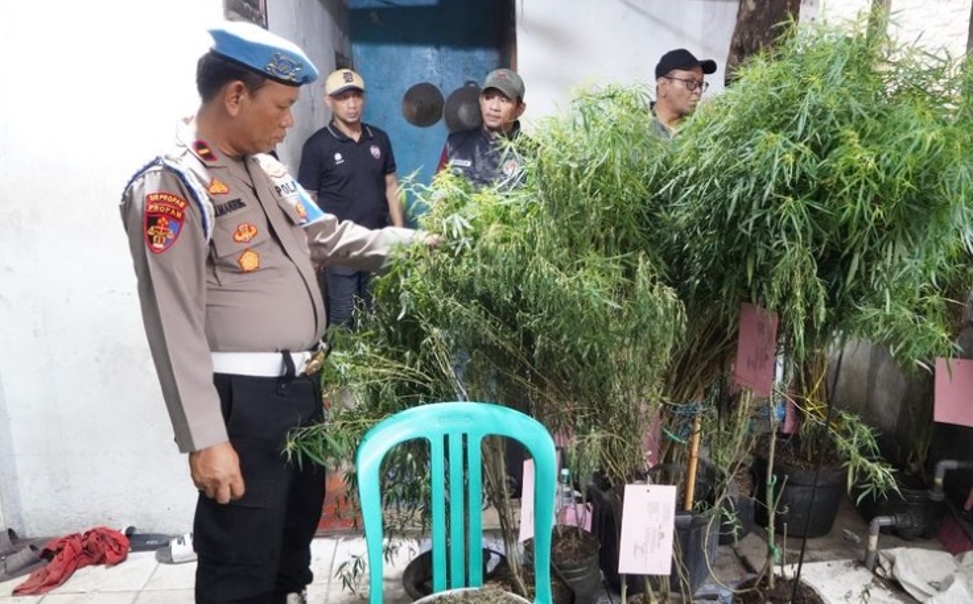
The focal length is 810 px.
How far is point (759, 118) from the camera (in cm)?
140.7
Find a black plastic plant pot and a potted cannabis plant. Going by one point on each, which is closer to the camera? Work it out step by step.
Black plastic plant pot: pixel (800, 497), depth: about 248.5 cm
Potted cannabis plant: pixel (522, 305), depth: about 151.7 cm
Comparison: 151.7 < 248.5
Answer: potted cannabis plant
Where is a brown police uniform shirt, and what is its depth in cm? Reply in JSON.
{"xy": [230, 268], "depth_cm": 160.4}
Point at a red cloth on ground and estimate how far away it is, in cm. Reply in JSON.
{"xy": [74, 558], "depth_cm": 232.6}
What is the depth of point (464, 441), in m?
1.65
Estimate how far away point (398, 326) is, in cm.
175.1
